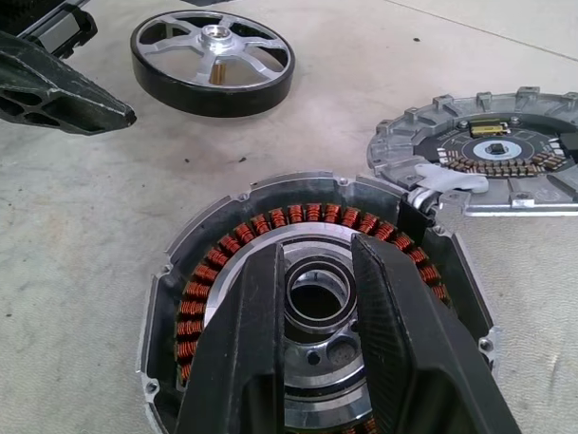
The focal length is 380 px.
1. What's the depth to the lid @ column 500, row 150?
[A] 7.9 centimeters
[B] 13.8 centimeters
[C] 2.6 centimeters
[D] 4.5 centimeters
[B]
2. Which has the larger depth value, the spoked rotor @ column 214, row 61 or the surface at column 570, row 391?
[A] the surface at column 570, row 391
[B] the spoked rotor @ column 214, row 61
[B]
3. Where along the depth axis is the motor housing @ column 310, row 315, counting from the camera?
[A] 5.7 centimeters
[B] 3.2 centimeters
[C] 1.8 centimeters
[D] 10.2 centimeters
[D]
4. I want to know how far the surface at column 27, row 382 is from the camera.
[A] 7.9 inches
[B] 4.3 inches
[B]
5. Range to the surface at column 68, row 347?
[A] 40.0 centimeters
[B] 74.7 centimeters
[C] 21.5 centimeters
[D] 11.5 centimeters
[D]
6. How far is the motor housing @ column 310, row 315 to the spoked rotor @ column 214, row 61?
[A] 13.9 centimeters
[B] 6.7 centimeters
[A]
